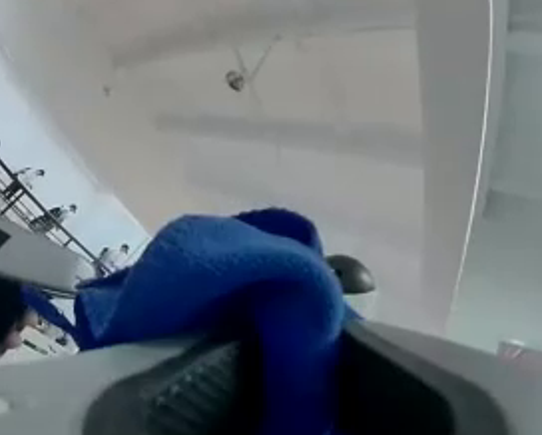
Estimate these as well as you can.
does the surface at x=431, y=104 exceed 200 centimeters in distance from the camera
no
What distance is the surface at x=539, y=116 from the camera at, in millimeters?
1790
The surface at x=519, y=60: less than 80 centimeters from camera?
no
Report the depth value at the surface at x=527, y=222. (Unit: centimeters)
251.1
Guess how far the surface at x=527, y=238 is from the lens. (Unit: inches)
96.8
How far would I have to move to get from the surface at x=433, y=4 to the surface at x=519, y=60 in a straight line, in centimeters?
176.5
